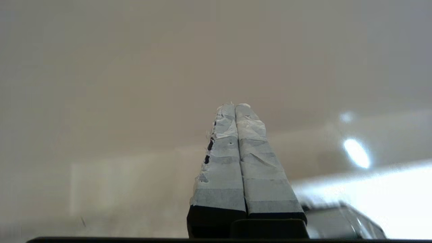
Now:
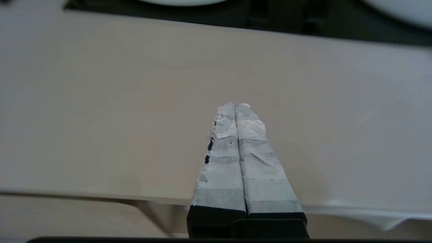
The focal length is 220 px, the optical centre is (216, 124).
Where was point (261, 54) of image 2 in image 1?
out of view
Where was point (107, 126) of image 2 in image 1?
[81, 140]
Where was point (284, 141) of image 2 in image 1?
[284, 110]
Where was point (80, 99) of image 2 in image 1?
[40, 114]
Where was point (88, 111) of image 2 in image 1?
[54, 126]
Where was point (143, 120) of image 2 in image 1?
[118, 122]
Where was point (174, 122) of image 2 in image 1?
[154, 116]
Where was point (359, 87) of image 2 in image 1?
[373, 11]
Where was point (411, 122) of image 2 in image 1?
out of view
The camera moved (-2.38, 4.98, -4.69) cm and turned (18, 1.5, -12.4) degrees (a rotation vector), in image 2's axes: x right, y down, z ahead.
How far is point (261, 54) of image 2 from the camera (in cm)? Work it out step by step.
Same point in image 1: out of view, so can't triangulate
Estimated depth ≈ 34.7 cm
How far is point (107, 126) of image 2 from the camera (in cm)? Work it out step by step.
Same point in image 1: (81, 140)
Lens distortion: small
Corrected for the turn = (81, 140) rotated by (-18, -1.5, 12.4) degrees = (57, 180)
Parallax in y = 180 - 126 = 54 px
Pixels from centre = 180 - 124 = 56 px
Depth = (focal length · move down - pixels from centre · move ahead) / parallax = (220 · 4.98 - 56 · (-4.69)) / 54 = (1095.6 - (-262.64)) / 54 = 1358.24 / 54 = 25.2 cm
